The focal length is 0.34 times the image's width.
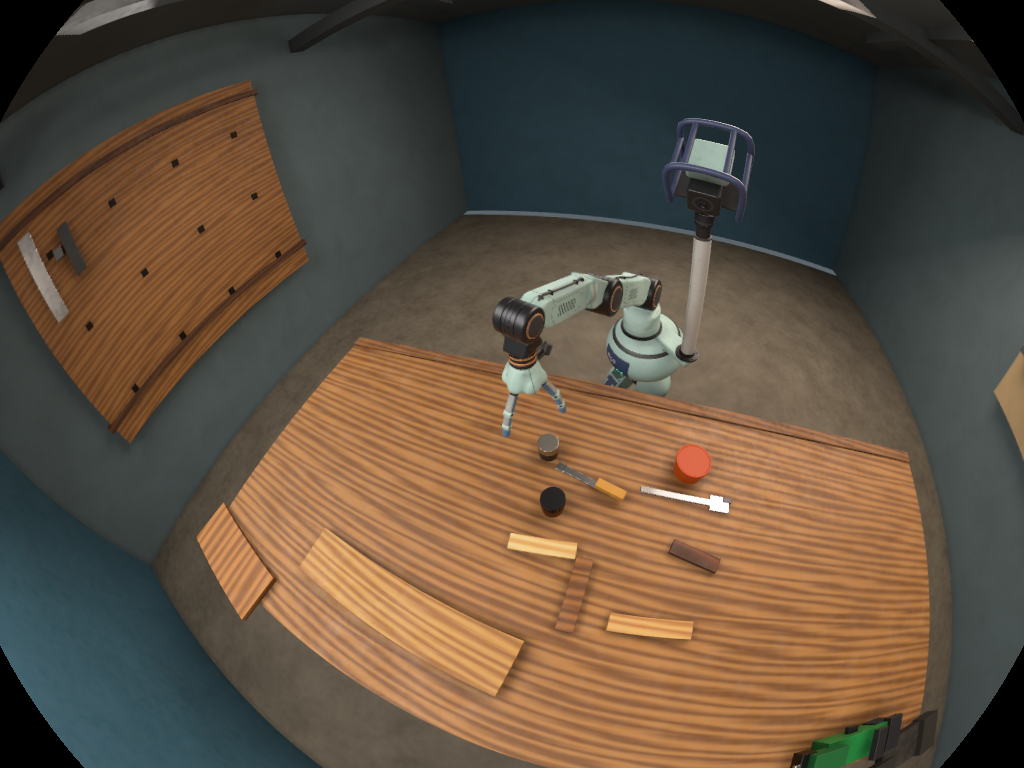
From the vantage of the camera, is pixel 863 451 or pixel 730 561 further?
pixel 863 451

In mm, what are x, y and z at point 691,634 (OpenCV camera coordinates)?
(436, 608, 607)

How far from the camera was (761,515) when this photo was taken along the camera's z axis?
791mm

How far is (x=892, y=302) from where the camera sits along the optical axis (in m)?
2.04

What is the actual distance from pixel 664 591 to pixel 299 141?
3.81 meters

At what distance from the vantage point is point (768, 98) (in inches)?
91.42

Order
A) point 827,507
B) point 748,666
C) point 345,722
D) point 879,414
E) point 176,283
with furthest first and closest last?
point 879,414
point 176,283
point 345,722
point 827,507
point 748,666

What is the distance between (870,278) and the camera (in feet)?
8.00

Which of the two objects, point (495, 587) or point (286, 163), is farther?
point (286, 163)

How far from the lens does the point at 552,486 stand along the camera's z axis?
964mm

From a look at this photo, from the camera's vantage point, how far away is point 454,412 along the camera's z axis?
1.19 metres

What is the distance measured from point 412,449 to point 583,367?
5.375ft

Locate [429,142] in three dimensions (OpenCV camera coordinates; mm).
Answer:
(-1113, -3257, 3798)

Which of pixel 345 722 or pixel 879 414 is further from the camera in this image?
pixel 879 414

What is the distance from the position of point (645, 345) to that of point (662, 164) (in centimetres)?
391.8

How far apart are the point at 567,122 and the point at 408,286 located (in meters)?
3.06

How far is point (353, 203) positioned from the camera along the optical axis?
303.1cm

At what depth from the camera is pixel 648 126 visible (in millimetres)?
3318

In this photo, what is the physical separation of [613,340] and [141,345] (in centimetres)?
283.1

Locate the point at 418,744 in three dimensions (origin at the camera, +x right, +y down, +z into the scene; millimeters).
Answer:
(-427, 1647, 922)

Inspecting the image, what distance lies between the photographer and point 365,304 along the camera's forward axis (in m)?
3.43

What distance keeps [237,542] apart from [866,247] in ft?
19.93

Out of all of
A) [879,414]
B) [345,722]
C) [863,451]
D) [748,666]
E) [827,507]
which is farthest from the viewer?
[879,414]
